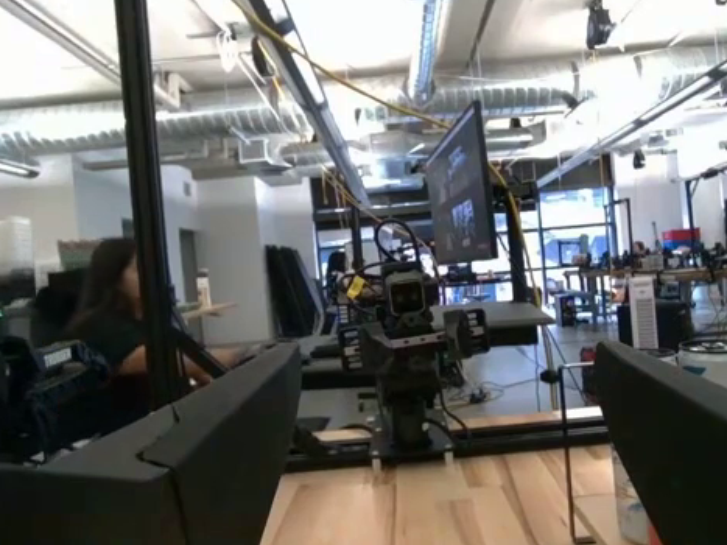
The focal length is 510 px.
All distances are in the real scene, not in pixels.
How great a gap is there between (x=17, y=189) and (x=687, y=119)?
238.88 inches

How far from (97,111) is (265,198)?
166.9 centimetres

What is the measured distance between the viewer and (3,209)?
447.2cm

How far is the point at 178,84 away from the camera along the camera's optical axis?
384.3cm

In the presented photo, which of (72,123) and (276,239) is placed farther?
(276,239)

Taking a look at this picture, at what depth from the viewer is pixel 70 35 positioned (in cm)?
299.3

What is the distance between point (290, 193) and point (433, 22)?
2.74 m

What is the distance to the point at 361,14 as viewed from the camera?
3.16 meters

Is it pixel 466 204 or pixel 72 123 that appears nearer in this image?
pixel 466 204

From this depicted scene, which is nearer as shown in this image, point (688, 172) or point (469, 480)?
point (469, 480)

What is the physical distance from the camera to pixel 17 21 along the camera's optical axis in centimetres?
307.9

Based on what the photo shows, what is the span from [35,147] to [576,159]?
4665 millimetres

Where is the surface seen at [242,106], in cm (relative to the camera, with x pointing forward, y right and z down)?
(397.1, -92.4, -127.5)

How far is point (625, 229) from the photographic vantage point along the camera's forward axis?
15.805ft

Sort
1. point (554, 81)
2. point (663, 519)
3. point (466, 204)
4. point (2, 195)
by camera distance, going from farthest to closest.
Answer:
point (2, 195), point (554, 81), point (466, 204), point (663, 519)

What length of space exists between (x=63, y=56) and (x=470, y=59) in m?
2.84

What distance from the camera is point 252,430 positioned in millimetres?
82

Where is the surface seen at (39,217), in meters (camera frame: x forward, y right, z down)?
(4.483, -2.725, -0.467)

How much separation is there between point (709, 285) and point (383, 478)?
4.34 m

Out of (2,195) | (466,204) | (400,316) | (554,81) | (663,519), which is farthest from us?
(2,195)

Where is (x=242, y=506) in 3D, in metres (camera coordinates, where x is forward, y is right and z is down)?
(0.079, -0.019, 0.036)

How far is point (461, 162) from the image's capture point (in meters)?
1.27

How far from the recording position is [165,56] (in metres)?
3.59
